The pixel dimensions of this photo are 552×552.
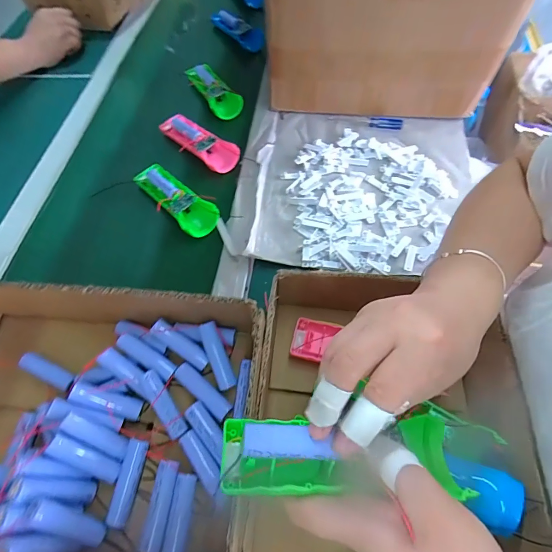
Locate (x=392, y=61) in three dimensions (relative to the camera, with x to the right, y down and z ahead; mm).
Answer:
(171, -313, 500)

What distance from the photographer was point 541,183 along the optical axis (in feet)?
0.971

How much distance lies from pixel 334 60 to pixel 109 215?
0.414m

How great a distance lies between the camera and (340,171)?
0.524m

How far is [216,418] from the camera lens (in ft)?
1.066

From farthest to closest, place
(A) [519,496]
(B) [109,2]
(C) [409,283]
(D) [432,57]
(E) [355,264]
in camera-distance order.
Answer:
(B) [109,2] > (D) [432,57] > (E) [355,264] > (C) [409,283] > (A) [519,496]

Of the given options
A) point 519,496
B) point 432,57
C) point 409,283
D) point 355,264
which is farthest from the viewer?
point 432,57

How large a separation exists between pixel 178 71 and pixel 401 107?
544 millimetres

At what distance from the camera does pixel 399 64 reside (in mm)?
502

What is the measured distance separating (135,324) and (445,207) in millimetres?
431

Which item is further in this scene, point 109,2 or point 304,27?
point 109,2

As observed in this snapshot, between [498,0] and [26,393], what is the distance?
0.710 metres

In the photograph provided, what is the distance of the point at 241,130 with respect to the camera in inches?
28.50

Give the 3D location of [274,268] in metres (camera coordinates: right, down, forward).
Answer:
(-0.003, -0.010, 0.449)

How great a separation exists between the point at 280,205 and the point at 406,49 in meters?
0.280

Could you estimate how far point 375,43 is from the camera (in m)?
0.477

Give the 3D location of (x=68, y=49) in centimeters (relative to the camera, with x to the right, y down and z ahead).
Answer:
(-41.6, -45.5, 67.2)

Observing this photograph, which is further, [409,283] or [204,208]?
[204,208]

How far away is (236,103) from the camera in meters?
0.591

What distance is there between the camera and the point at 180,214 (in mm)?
479

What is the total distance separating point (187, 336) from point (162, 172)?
28.4 centimetres

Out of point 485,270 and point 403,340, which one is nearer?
point 403,340

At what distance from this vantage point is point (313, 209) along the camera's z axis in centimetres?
48.8
